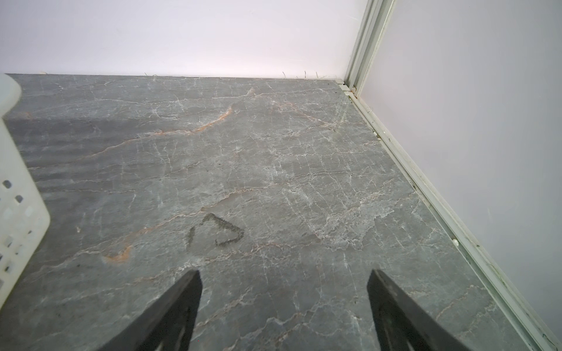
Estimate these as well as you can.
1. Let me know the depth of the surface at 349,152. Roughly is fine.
Somewhere near 27 cm.
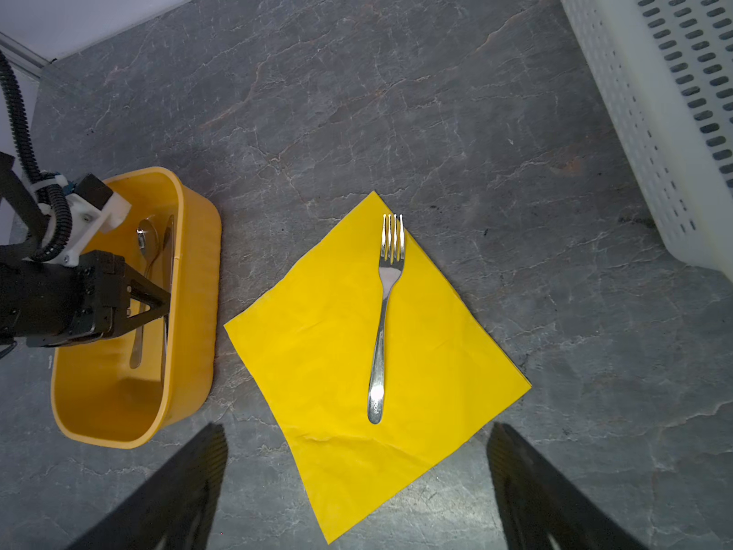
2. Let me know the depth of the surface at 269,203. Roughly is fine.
Somewhere near 33 cm.
